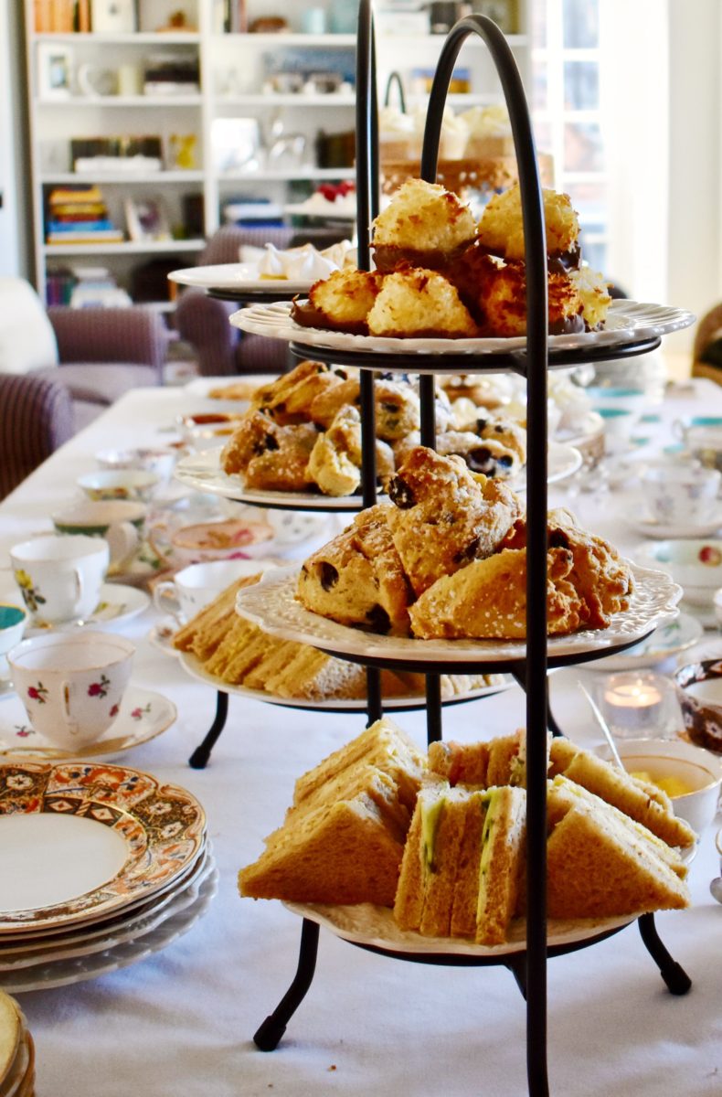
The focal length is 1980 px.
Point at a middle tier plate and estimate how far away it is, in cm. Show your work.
Position in the image: (447, 652)
Edge pixels: (236, 609), (674, 612)
Size in pixels = sqrt((674 - 236)^2 + (612 - 609)^2) = 438 px
Real size: about 22.9 cm
Distance from the camera = focal length * real size / size in pixels = 1980 * 22.9 / 438 = 103.5 cm
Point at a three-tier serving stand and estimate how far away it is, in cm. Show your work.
Position in the image: (537, 515)
Edge pixels: (453, 31), (530, 1091)
Size in pixels = sqrt((530 - 453)^2 + (1091 - 31)^2) = 1063 px
Real size: about 52.9 cm
Distance from the camera = focal length * real size / size in pixels = 1980 * 52.9 / 1063 = 98.5 cm
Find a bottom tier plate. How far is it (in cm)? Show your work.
Position in the image: (411, 942)
Edge pixels: (286, 906), (629, 922)
Size in pixels = sqrt((629 - 286)^2 + (922 - 906)^2) = 343 px
Real size: about 17.6 cm
Distance from the camera = focal length * real size / size in pixels = 1980 * 17.6 / 343 = 101.6 cm
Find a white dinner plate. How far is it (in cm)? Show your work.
Position in the image: (616, 333)
Edge pixels: (234, 325), (691, 323)
Size in pixels = sqrt((691 - 234)^2 + (325 - 323)^2) = 457 px
Real size: about 23.0 cm
Distance from the camera = focal length * real size / size in pixels = 1980 * 23.0 / 457 = 99.6 cm
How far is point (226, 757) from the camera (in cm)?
139.4
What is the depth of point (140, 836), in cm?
116.1
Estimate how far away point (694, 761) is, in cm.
122.1
